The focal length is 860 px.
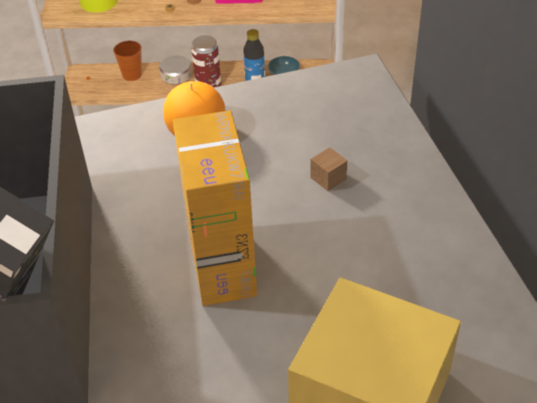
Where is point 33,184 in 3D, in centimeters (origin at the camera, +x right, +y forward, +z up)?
(-27.4, 101.0, 2.0)

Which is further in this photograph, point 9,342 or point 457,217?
point 457,217

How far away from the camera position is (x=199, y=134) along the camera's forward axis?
0.83m

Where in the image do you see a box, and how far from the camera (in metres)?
(217, 206), 0.806 metres

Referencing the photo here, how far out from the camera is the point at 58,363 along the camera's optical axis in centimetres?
77.3

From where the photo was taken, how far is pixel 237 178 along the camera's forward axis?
791 mm

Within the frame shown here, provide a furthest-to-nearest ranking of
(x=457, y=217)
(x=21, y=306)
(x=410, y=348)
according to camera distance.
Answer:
(x=457, y=217) > (x=410, y=348) > (x=21, y=306)

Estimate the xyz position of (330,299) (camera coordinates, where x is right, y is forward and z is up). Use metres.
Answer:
(0.057, 0.803, -0.091)

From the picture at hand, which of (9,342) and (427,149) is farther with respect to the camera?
(427,149)

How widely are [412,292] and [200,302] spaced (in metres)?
0.22

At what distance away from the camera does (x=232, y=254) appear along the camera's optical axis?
86.0cm

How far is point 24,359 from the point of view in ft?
2.50

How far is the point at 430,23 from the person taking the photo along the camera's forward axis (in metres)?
1.17

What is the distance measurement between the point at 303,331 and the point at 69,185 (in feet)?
0.92

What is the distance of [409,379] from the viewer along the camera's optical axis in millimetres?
741

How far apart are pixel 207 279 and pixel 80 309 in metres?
0.13

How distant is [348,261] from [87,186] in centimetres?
31.2

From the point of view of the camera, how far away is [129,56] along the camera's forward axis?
2.18 m
